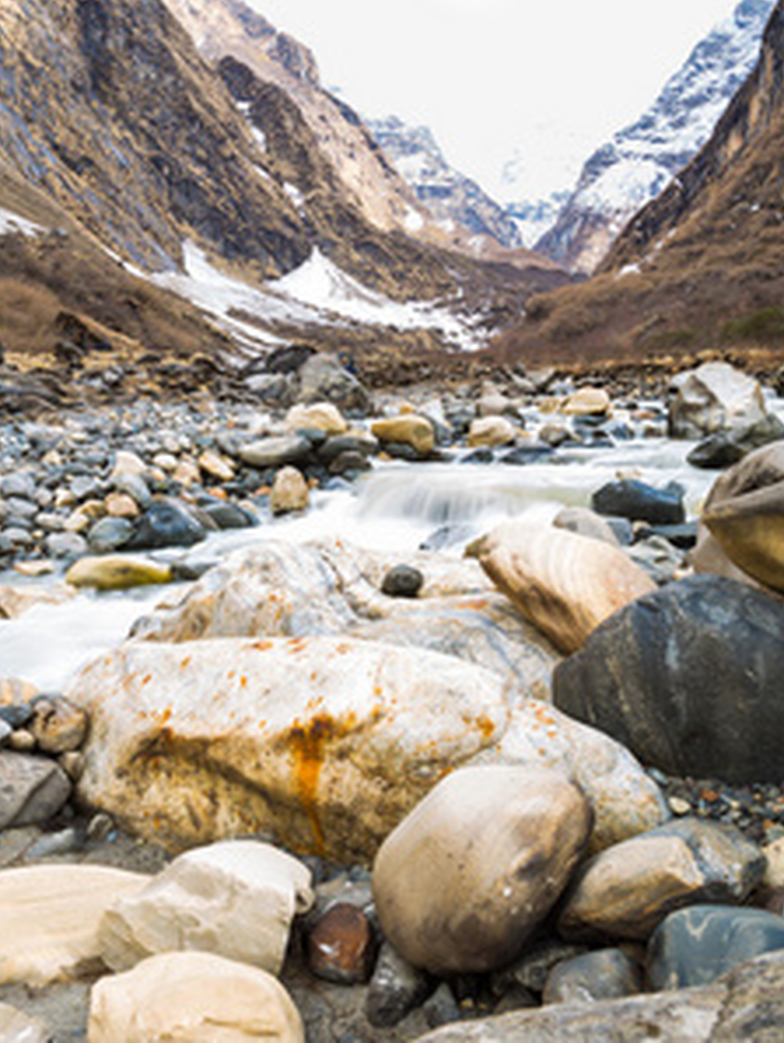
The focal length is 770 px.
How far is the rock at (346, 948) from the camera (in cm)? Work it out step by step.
Opposite edges: (342, 902), (342, 985)
Real span ≈ 23.2 cm
Span in pixels = 985 - 902 = 83 px
Depth = focal length * real span / span in pixels = 770 * 23.2 / 83 = 215.2 cm
